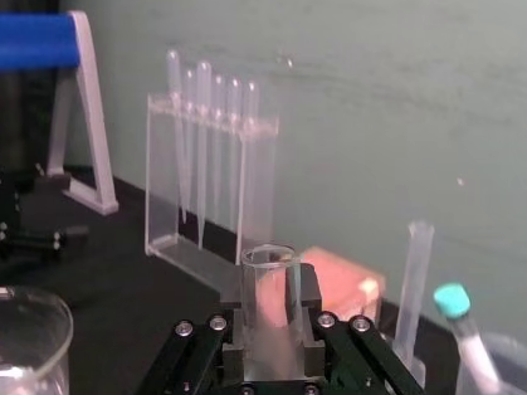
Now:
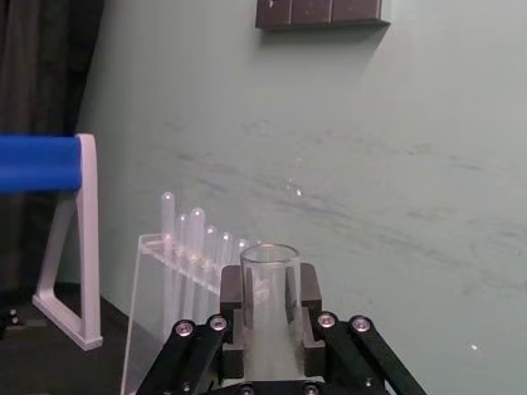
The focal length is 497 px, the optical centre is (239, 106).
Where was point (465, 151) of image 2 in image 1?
[453, 2]
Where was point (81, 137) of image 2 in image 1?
[73, 14]
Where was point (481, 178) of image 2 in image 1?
[467, 26]
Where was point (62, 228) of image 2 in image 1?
[64, 108]
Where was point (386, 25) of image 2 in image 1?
out of view
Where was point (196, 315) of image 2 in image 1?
[210, 161]
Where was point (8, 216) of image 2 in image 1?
[5, 109]
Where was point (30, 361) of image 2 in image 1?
[54, 226]
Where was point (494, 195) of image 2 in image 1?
[480, 41]
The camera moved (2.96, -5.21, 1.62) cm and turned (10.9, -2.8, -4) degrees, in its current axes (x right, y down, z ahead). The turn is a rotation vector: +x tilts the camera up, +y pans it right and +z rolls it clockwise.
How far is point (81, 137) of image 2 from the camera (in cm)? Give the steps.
In image 1: (73, 14)
Lens distortion: small
Corrected for the turn = (73, 14) rotated by (-10.9, 2.8, 4) degrees = (106, 100)
Disparity in y = 100 - 137 = -37 px
Pixels from centre = 100 - 106 = -6 px
Depth = (focal length * move down - pixels from centre * move ahead) / disparity = (497 * (-5.21) - (-6) * 1.62) / (-37) = (-2589.37 - (-9.72)) / (-37) = -2579.65 / (-37) = 69.7 cm
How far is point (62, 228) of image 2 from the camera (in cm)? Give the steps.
In image 1: (64, 108)
Lens distortion: small
Corrected for the turn = (64, 108) rotated by (-10.9, 2.8, 4) degrees = (85, 191)
Disparity in y = 191 - 228 = -37 px
Pixels from centre = 191 - 106 = 85 px
Depth = (focal length * move down - pixels from centre * move ahead) / disparity = (497 * (-5.21) - 85 * 1.62) / (-37) = (-2589.37 - 137.7) / (-37) = -2727.07 / (-37) = 73.7 cm
